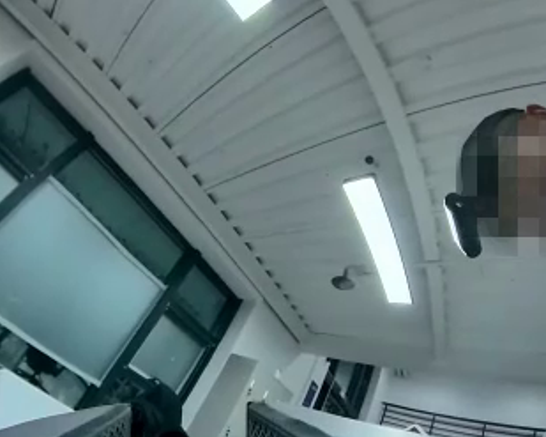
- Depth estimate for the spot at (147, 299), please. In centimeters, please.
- Estimated at 246.4 cm.
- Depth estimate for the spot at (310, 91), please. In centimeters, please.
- Estimated at 177.0 cm.
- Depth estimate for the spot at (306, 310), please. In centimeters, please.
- Estimated at 365.8 cm.
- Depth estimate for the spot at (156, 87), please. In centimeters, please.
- Estimated at 206.9 cm.
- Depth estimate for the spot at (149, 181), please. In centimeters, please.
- Estimated at 248.4 cm.
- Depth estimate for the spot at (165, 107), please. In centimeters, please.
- Estimated at 219.1 cm.
